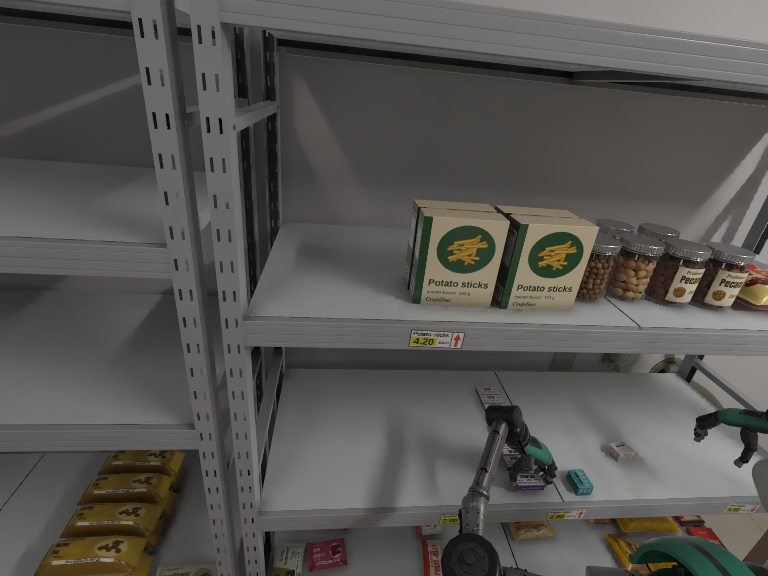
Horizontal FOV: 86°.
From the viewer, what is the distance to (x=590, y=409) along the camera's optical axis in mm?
1297

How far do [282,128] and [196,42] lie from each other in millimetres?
597

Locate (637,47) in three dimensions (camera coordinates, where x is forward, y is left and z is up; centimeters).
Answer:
(53.6, -33.3, 31.6)

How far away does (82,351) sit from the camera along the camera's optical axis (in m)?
0.924

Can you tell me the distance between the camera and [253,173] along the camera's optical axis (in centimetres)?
103.1

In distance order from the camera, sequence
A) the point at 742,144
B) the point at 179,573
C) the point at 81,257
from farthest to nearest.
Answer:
the point at 742,144 > the point at 179,573 > the point at 81,257

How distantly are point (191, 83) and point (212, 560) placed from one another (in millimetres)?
1275

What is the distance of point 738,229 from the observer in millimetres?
1339

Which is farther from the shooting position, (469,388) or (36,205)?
(469,388)

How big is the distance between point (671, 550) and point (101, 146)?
4.665 ft

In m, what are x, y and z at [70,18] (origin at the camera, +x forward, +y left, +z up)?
(0.864, 0.663, 0.570)

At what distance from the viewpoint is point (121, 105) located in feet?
3.308

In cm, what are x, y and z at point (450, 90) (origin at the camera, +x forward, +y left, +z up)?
(106.5, -17.3, 51.5)

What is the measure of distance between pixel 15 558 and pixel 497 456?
1.319 meters

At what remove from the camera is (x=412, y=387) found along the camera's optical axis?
1314 mm

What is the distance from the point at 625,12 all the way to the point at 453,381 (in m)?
1.120

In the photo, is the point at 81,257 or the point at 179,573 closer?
the point at 81,257

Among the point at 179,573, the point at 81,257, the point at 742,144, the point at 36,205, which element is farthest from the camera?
the point at 742,144

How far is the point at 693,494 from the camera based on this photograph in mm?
1042

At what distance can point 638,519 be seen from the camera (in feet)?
4.386

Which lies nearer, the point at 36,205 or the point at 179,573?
the point at 36,205

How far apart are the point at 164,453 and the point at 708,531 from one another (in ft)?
5.847

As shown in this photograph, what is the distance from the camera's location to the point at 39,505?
4.072 ft
